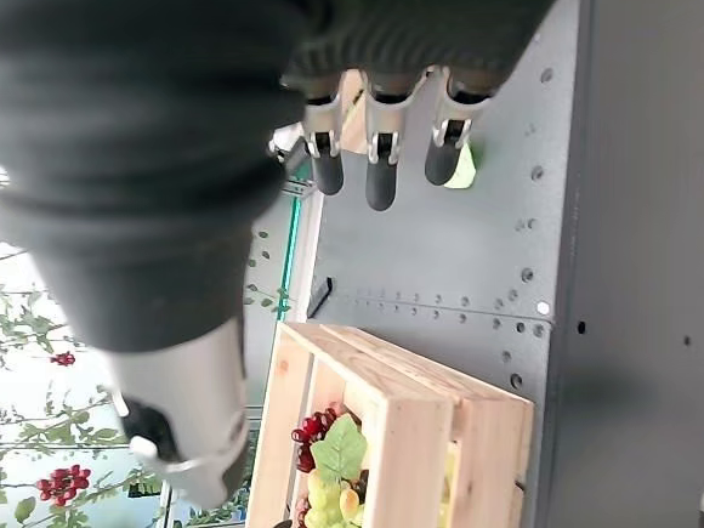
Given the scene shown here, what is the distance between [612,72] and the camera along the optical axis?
37.4 cm

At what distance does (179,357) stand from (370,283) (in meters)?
0.601

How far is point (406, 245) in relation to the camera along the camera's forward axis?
1.875 feet

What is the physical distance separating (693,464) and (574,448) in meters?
0.203

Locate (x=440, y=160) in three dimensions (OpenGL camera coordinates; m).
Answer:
(0.038, 0.045, -0.171)

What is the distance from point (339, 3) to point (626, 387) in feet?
1.379

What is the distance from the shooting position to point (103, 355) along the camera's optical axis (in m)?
0.059

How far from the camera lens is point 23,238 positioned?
1.94 inches

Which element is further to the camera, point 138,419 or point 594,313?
point 594,313

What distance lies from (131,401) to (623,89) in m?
0.469

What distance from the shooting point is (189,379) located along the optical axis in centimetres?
6.3

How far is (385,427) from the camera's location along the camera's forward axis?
0.254 metres

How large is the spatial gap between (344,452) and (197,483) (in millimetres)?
501

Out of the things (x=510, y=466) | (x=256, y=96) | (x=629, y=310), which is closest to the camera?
(x=256, y=96)

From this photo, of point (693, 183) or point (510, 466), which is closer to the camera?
point (510, 466)

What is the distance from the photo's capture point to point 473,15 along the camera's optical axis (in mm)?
74

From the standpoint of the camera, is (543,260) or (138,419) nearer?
(138,419)

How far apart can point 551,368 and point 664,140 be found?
27.0 centimetres

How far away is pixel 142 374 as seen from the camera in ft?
0.196

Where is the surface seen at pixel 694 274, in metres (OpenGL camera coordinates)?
(0.358, -0.012, -0.421)

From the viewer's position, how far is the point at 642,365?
374 millimetres

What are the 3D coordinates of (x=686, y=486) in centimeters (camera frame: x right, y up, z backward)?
(34.6, -23.0, -40.6)

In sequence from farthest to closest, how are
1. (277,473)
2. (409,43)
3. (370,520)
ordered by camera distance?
(277,473), (370,520), (409,43)
